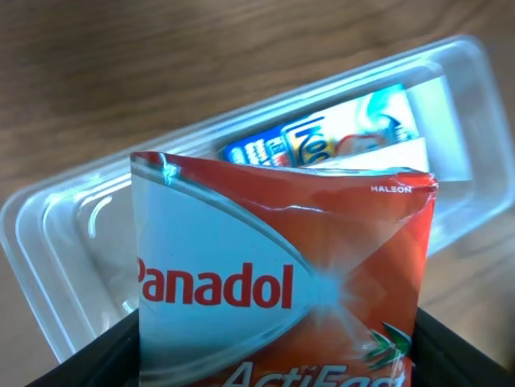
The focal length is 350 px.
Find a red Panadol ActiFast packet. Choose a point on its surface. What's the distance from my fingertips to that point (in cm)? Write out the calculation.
Where the fingertips would meet: at (264, 318), depth ≈ 9.5 cm
Red Panadol ActiFast packet: at (281, 249), depth ≈ 7.3 cm
Forward = object depth − fingertip depth = 7.3 − 9.5 = -2.2 cm
Right of the fingertips ≈ 0.4 cm
Down from the fingertips ≈ -2.2 cm
Distance = √(forward² + right² + down²) = √((-2.2)² + 0.4² + (-2.2)²) = 3.1 cm
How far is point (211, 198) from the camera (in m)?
0.073
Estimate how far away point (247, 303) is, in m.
0.073
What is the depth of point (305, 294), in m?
0.074
